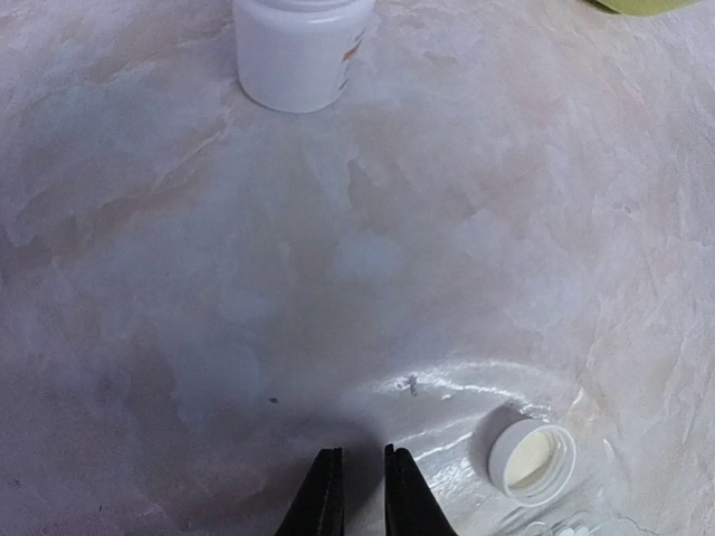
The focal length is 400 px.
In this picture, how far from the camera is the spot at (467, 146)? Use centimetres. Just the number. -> 11.7
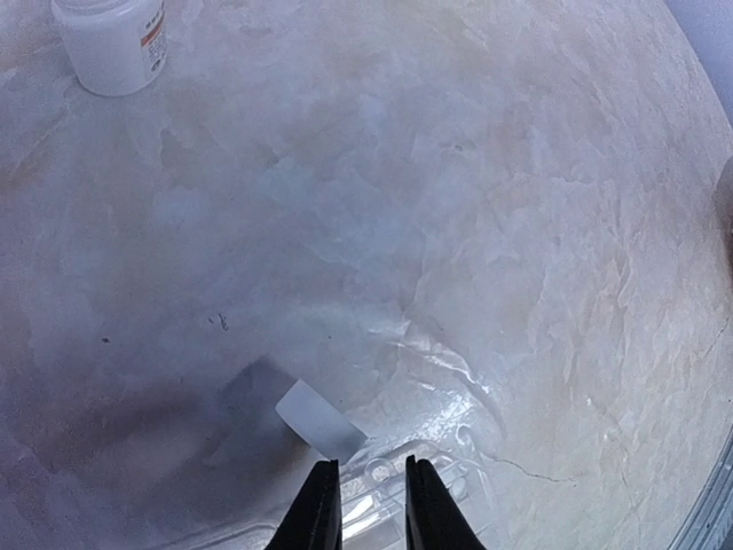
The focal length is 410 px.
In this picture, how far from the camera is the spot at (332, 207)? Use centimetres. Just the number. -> 13.1
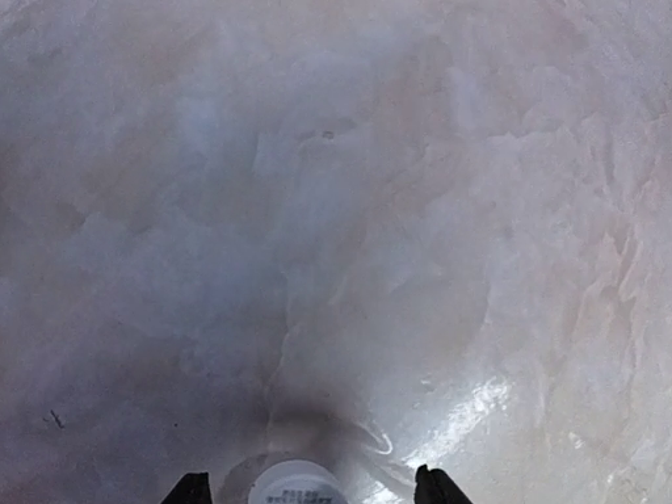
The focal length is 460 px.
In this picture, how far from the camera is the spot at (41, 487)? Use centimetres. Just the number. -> 9.8
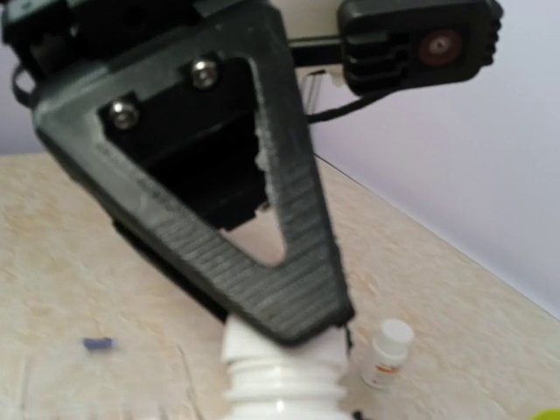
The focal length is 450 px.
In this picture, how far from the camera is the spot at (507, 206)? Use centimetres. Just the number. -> 61.1
